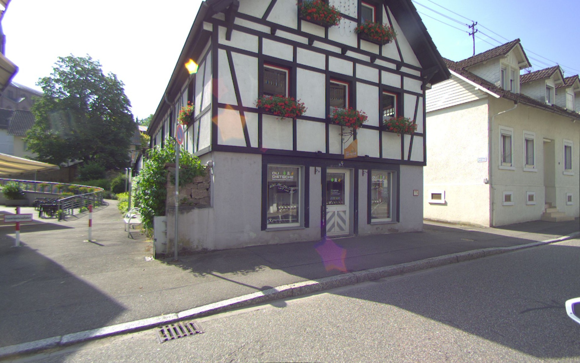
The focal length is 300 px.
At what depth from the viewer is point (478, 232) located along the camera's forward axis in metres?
10.8

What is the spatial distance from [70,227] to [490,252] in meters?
13.9

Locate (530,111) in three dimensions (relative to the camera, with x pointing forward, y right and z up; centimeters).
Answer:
(1444, 1155, 335)

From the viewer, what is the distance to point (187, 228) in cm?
685

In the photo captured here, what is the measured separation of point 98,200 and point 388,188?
22611mm

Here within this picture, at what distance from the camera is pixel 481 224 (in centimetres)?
1230

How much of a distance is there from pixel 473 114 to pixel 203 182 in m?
11.9

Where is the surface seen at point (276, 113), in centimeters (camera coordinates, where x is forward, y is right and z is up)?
(783, -42, 176)

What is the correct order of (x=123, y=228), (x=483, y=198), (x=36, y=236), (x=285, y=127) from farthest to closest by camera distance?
(x=483, y=198)
(x=123, y=228)
(x=36, y=236)
(x=285, y=127)

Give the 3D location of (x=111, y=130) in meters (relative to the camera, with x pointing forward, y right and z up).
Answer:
(35.60, -21.62, 6.10)

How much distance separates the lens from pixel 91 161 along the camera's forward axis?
3261 centimetres

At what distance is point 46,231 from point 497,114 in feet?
59.3

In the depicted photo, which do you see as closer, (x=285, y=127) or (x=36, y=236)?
(x=285, y=127)

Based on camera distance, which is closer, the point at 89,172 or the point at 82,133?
the point at 89,172

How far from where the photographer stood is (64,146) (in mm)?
34775

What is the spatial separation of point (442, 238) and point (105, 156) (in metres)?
36.2

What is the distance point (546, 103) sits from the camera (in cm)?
1526

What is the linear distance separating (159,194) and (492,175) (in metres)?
13.0

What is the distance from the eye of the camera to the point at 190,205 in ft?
23.1

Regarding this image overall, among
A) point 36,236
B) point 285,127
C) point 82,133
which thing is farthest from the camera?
point 82,133

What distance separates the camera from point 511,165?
1343 cm

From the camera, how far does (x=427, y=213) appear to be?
14784 millimetres

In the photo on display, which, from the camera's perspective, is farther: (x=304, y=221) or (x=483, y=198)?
(x=483, y=198)
